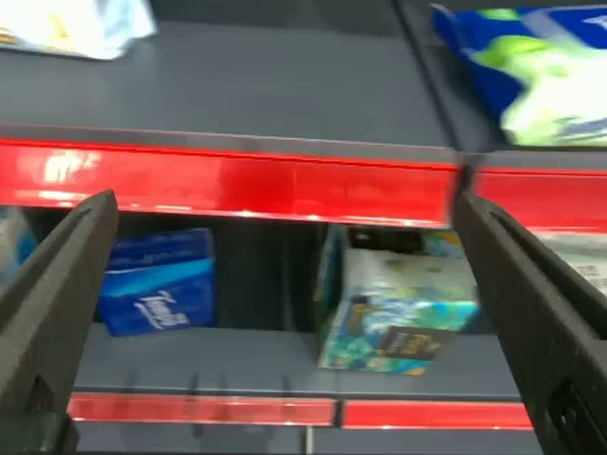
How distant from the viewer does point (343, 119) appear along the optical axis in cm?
28.0

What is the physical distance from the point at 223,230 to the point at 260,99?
0.457 meters

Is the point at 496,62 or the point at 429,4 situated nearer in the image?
the point at 496,62

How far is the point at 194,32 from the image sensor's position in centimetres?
33.1

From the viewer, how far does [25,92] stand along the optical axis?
26.1cm

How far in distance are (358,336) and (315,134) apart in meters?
0.325

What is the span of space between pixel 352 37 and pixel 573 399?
31.7 centimetres

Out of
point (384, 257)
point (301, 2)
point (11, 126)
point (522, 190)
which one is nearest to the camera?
point (11, 126)

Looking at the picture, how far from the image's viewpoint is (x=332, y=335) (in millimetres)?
530

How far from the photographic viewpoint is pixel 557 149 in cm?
28.2

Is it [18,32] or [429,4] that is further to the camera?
[429,4]

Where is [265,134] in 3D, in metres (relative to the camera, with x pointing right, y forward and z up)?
(-0.022, 0.262, 0.054)

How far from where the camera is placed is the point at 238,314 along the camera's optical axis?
0.641 m

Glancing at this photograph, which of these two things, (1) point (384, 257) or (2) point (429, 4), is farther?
(1) point (384, 257)

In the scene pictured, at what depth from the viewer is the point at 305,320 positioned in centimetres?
65.0

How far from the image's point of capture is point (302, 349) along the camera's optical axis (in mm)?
624

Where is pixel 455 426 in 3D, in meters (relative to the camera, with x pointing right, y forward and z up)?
(0.204, 0.641, -0.270)

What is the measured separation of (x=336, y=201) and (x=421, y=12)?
21.6cm

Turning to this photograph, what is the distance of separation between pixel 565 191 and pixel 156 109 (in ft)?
0.822

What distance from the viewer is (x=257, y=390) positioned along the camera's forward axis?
58.2cm

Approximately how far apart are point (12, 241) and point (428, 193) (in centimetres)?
43.5

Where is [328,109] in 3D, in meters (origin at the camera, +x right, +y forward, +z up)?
(0.015, 0.285, 0.074)

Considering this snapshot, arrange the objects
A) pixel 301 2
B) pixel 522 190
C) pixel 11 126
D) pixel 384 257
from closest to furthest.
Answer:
pixel 11 126
pixel 522 190
pixel 301 2
pixel 384 257
